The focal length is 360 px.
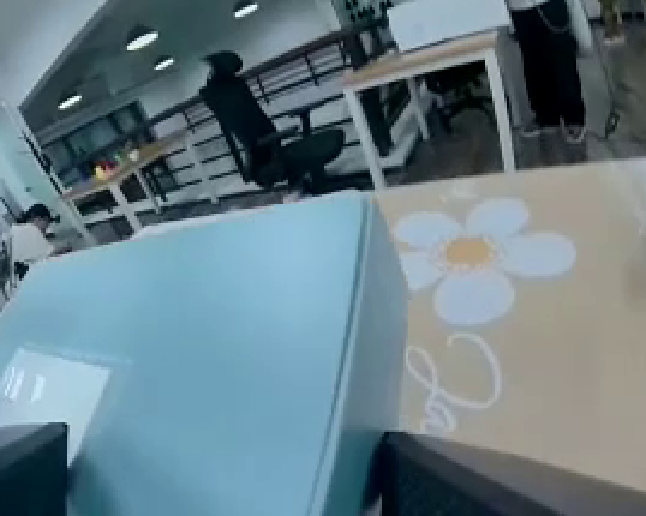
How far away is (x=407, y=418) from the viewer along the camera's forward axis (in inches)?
8.39

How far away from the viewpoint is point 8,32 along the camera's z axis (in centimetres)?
282.4

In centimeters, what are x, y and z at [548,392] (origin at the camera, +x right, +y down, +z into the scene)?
(13.2, 7.5, 19.8)

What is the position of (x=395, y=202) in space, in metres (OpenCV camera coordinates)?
(0.089, -0.067, 0.453)

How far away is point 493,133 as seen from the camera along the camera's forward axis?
254.1 cm

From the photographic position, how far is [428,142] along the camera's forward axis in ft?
9.12

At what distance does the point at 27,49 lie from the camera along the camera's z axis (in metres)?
2.93

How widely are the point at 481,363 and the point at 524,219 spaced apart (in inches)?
6.75

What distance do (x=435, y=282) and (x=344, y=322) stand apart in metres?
0.24

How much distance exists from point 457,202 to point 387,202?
86 millimetres

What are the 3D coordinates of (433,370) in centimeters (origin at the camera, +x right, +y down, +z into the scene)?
(7.3, 7.2, 23.7)

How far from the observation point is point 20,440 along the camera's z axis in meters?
0.06

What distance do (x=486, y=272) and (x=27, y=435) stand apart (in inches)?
12.26

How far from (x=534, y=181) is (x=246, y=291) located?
15.67 inches

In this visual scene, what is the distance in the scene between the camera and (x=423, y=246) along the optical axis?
356 mm

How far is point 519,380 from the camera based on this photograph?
211 millimetres

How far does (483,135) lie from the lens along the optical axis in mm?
2558

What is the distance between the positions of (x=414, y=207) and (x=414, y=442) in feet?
1.21
